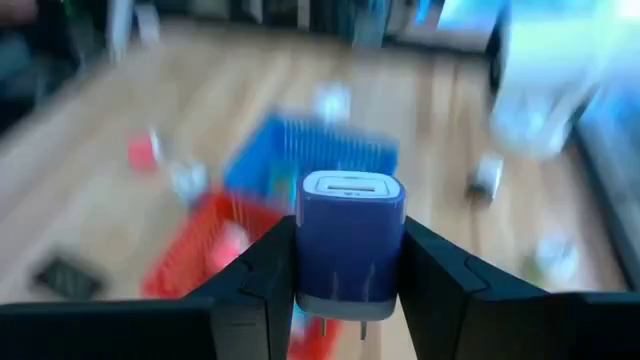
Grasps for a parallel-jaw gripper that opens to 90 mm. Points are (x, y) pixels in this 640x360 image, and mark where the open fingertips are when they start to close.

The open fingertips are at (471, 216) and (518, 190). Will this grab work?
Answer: No

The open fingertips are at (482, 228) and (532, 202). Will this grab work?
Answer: No

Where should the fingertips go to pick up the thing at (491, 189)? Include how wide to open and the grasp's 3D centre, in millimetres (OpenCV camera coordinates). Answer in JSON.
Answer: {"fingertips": [[458, 182], [500, 192]], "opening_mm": 47, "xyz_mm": [188, 12, 382]}

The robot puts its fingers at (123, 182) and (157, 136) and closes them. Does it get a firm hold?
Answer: Yes

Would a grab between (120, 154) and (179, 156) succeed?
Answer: Yes

